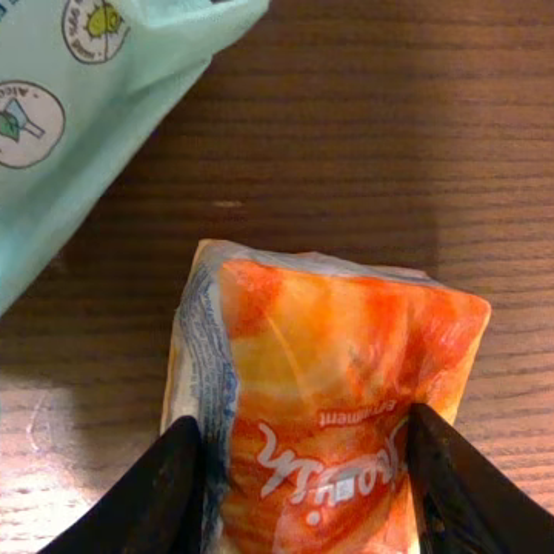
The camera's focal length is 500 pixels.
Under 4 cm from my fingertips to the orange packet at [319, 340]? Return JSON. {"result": true}
